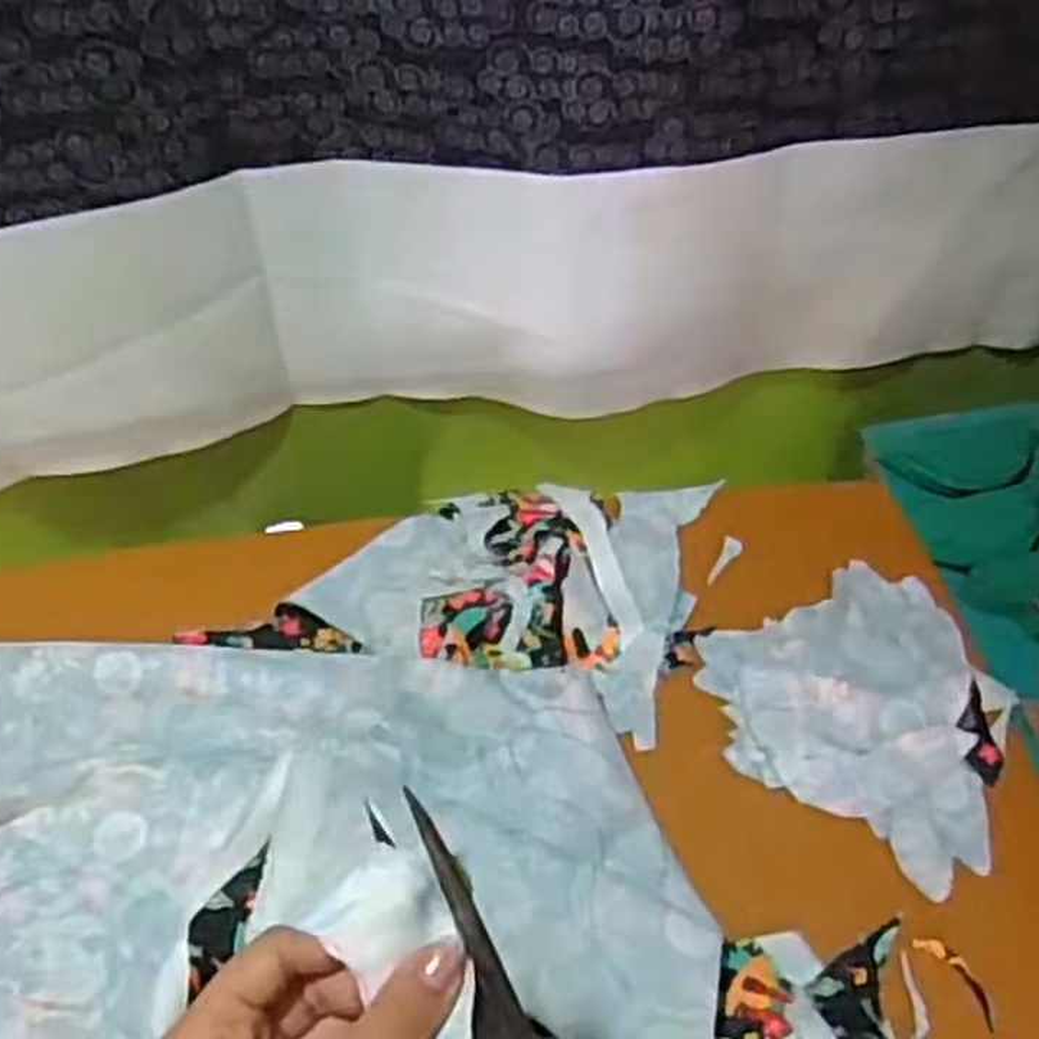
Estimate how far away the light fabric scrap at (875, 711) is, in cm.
69.1
